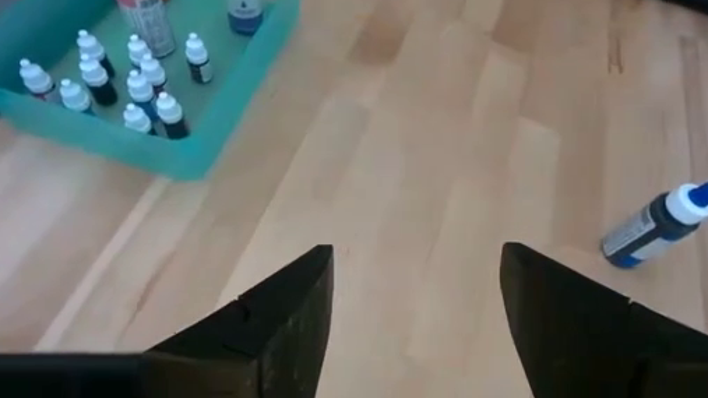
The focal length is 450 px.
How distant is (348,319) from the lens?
13.22 inches

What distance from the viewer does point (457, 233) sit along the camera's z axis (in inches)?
14.99

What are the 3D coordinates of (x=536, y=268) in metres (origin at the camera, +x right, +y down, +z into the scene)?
(0.038, 0.014, 0.092)

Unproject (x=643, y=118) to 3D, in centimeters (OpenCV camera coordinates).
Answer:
(31.9, -8.9, 47.4)

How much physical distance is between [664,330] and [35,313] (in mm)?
368

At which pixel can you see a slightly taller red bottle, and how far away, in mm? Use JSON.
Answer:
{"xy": [138, 2], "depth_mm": 386}

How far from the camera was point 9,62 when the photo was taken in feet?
1.217

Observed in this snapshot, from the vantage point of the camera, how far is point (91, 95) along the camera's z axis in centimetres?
40.9

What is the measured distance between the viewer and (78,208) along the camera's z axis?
14.12 inches

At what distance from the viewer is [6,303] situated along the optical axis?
1.048 feet

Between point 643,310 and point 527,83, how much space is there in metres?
0.459

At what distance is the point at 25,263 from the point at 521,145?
0.423 metres

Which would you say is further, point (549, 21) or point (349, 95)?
point (549, 21)

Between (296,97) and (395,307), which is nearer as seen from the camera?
(395,307)

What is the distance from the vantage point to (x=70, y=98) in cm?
36.3

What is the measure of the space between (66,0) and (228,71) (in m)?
0.147

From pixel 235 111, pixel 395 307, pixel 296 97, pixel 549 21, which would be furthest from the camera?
pixel 549 21

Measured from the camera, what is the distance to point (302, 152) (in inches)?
15.99
